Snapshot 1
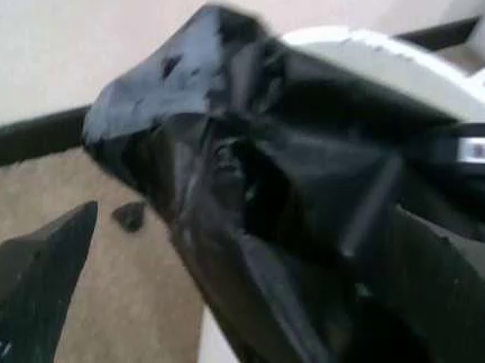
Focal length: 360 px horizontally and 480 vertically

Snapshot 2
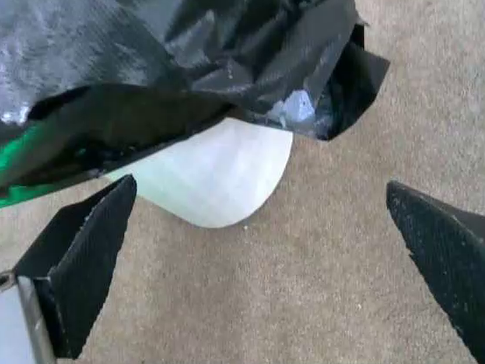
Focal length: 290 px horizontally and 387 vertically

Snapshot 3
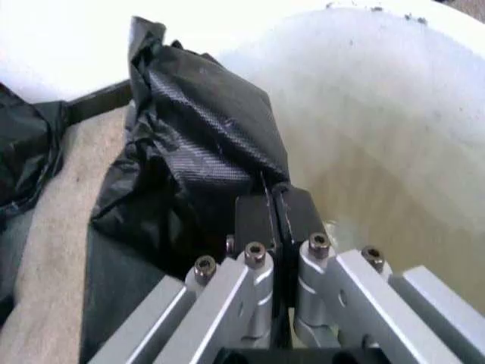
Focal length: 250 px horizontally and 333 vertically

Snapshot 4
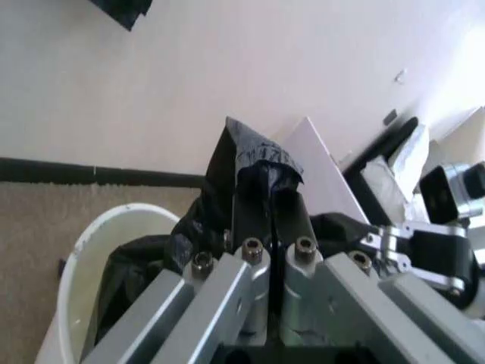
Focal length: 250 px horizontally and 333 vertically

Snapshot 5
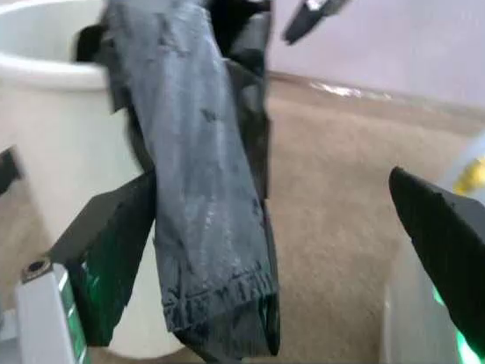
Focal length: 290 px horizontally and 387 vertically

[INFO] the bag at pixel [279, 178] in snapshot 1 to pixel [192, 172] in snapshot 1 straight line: 1.9 inches
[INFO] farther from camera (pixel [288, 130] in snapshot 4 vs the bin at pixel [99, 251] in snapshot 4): pixel [288, 130] in snapshot 4
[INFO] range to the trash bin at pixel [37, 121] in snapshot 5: 7.9 inches
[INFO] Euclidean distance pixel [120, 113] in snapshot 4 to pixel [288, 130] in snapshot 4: 28.0 inches
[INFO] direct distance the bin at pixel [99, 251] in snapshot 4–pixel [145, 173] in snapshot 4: 16.3 inches
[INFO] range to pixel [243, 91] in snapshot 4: 29.8 inches
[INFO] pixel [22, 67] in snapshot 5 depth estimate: 7.1 inches
